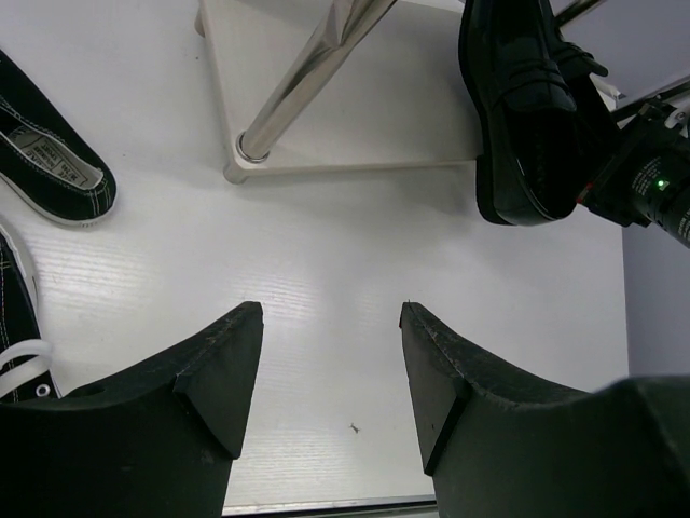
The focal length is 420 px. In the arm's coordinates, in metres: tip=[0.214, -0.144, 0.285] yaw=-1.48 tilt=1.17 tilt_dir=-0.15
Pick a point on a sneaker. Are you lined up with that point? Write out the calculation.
Sneaker: pixel (25, 353)
Spot straight below the gripper: (193, 340)
Error right in the picture ≈ -0.111 m
Error up in the picture ≈ -0.014 m
Picture right, in the arm's axes = (cos(yaw), sin(yaw)) = (cos(-1.48), sin(-1.48)) = (0.091, -0.996)
Picture up, in the arm's axes = (-sin(yaw), cos(yaw)) = (0.996, 0.091)
Move = error right × picture right + error up × picture up = -0.111 × (0.091, -0.996) + (-0.014) × (0.996, 0.091) = (-0.024, 0.109) m
New position = tip + move = (0.214, -0.144) + (-0.024, 0.109) = (0.190, -0.035) m
Length of the move = √((-0.024)² + 0.109²) = 0.112 m
Lined up (within 0.02 m)? 0.112 ≥ 0.02, so no
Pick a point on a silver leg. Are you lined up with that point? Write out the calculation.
Silver leg: pixel (348, 22)
Spot straight below the gripper: (193, 340)
Error right in the picture ≈ 0.023 m
Error up in the picture ≈ 0.153 m
Picture right, in the arm's axes = (cos(yaw), sin(yaw)) = (cos(-1.48), sin(-1.48)) = (0.091, -0.996)
Picture up, in the arm's axes = (-sin(yaw), cos(yaw)) = (0.996, 0.091)
Move = error right × picture right + error up × picture up = 0.023 × (0.091, -0.996) + 0.153 × (0.996, 0.091) = (0.154, -0.009) m
New position = tip + move = (0.214, -0.144) + (0.154, -0.009) = (0.368, -0.153) m
Length of the move = √(0.154² + (-0.009)²) = 0.154 m
Lined up (within 0.02 m)? 0.154 ≥ 0.02, so no
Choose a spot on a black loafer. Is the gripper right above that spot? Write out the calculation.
Black loafer: pixel (513, 80)
Spot straight below the gripper: (193, 340)
Error right in the picture ≈ 0.261 m
Error up in the picture ≈ 0.255 m
Picture right, in the arm's axes = (cos(yaw), sin(yaw)) = (cos(-1.48), sin(-1.48)) = (0.091, -0.996)
Picture up, in the arm's axes = (-sin(yaw), cos(yaw)) = (0.996, 0.091)
Move = error right × picture right + error up × picture up = 0.261 × (0.091, -0.996) + 0.255 × (0.996, 0.091) = (0.278, -0.237) m
New position = tip + move = (0.214, -0.144) + (0.278, -0.237) = (0.492, -0.381) m
Length of the move = √(0.278² + (-0.237)²) = 0.365 m
Lined up (within 0.02 m)? 0.365 ≥ 0.02, so no
